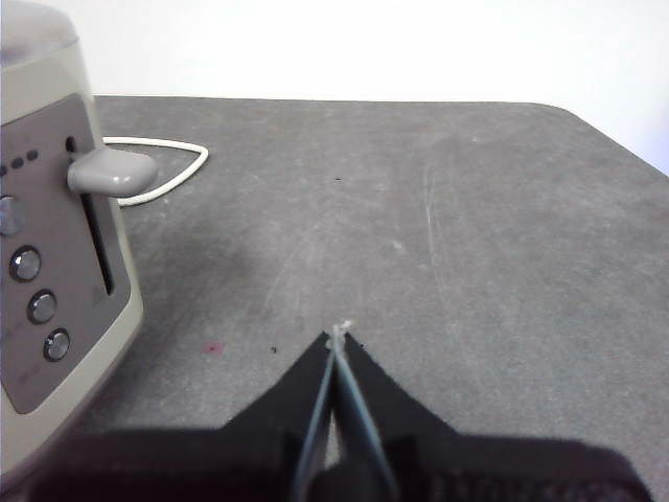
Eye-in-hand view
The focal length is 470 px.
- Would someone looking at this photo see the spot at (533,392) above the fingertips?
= no
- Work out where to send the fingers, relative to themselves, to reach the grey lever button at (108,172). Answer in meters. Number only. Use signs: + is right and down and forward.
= -0.098, -0.031, 0.081
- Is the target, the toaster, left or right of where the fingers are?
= left
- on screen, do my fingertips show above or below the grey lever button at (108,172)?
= below
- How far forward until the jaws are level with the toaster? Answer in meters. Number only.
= 0.070
